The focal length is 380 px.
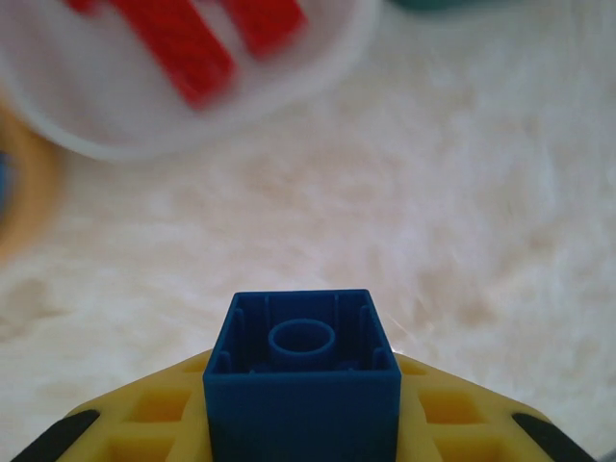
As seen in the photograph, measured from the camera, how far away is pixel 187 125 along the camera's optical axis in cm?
21.5

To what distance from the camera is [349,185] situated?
0.24 m

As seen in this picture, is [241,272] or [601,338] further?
[601,338]

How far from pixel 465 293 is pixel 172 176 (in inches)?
8.00

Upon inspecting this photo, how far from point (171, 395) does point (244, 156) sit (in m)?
0.17

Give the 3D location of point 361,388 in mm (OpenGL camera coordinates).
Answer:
(9, -24, -59)

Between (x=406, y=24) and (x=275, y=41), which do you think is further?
(x=406, y=24)

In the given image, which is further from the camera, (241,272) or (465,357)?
(465,357)

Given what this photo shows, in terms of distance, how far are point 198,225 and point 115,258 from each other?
1.97 inches

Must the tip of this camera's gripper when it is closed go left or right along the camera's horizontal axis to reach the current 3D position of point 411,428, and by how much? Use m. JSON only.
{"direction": "right", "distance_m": 0.016}

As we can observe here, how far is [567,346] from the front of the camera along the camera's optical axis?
0.28 meters

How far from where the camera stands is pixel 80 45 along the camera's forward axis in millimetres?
200

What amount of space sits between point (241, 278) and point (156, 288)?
4.9cm

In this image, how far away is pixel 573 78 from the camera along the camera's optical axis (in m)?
0.27

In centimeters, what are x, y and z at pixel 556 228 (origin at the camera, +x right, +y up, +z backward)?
(18.3, 0.4, -26.8)

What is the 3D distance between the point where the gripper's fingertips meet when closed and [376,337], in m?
0.03

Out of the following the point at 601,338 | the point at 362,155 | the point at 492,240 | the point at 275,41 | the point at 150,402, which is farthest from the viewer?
the point at 601,338

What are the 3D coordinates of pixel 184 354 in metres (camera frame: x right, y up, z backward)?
(-0.069, -0.071, -0.223)

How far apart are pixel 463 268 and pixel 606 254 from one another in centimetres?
11.9

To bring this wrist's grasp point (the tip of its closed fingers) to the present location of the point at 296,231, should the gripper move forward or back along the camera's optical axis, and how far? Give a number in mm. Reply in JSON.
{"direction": "forward", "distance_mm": 139}

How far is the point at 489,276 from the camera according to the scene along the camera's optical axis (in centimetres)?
26.0

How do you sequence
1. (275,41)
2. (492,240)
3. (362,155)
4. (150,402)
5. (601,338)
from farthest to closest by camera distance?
(601,338) → (492,240) → (362,155) → (275,41) → (150,402)

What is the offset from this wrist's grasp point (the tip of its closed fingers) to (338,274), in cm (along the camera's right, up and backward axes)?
(2.2, 0.9, -14.5)

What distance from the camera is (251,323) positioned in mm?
87

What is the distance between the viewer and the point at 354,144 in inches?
9.32

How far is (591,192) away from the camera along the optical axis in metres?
0.27

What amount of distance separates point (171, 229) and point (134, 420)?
166mm
